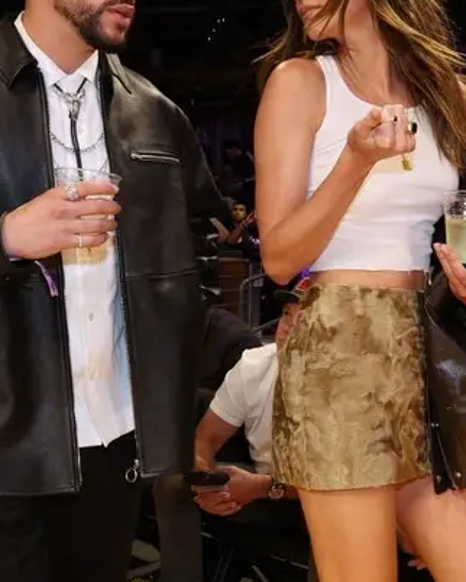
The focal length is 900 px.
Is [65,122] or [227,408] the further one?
[227,408]

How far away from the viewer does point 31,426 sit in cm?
157

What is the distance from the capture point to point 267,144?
166 cm

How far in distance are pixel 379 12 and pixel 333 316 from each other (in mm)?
555

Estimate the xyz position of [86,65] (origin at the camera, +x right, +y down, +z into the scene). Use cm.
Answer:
(-28, -42, 172)

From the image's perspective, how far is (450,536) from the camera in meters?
1.72

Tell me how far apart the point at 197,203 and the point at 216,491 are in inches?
51.3

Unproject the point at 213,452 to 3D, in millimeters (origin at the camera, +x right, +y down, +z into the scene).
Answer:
(-69, 572, 3152)

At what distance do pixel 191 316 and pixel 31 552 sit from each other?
54 cm

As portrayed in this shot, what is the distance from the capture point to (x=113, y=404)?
1.70m

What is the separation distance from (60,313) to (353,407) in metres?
0.56

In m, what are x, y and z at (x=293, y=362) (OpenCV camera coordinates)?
(0.11, 0.14, 1.72)

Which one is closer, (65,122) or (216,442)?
(65,122)

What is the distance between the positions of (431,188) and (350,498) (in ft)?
1.95

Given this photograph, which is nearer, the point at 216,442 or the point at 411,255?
the point at 411,255

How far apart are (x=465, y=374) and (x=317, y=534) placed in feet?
1.35

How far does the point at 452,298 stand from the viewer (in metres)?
1.70

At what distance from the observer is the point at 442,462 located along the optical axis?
171 cm

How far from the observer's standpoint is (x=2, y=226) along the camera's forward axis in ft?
4.69

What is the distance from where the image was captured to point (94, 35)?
66.0 inches

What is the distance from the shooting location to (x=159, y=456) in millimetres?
1696
